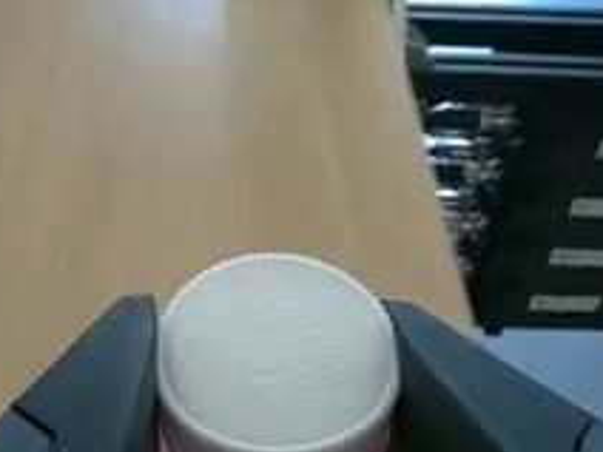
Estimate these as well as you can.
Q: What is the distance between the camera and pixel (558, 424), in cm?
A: roughly 8 centimeters
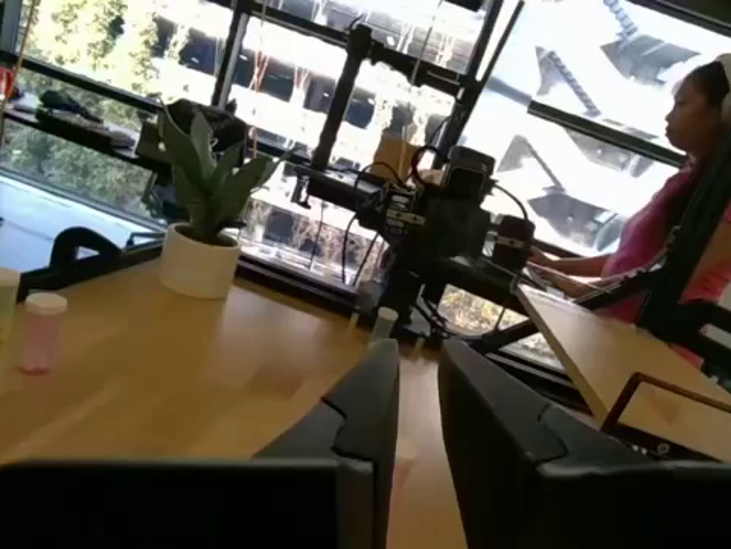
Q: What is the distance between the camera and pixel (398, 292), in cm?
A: roughly 75 centimeters
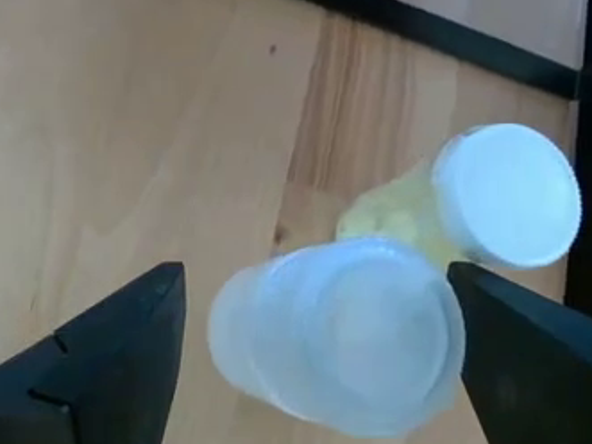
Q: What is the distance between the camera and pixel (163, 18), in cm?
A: roughly 16 centimeters
